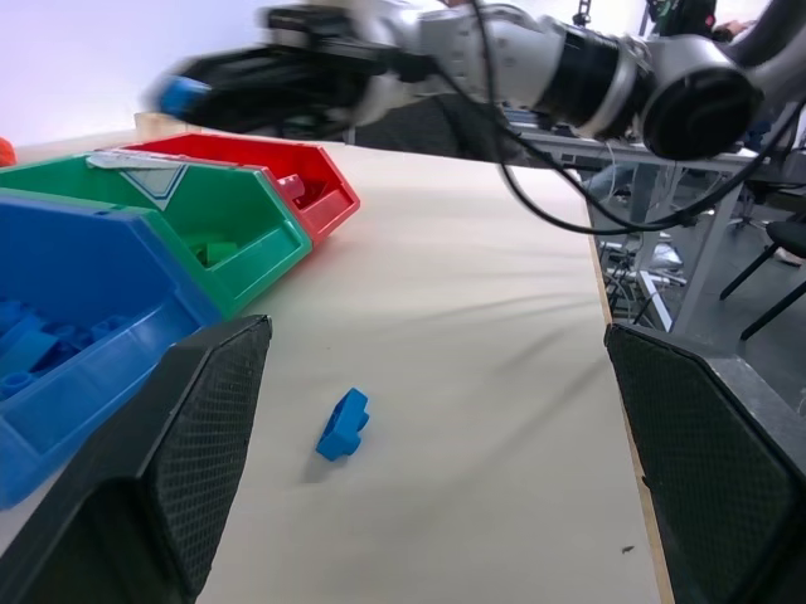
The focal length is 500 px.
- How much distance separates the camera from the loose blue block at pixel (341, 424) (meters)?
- ~0.217 m
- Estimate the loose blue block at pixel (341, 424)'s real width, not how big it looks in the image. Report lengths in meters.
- ~0.015 m
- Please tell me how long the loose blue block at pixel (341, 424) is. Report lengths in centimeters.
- ~3.6 cm
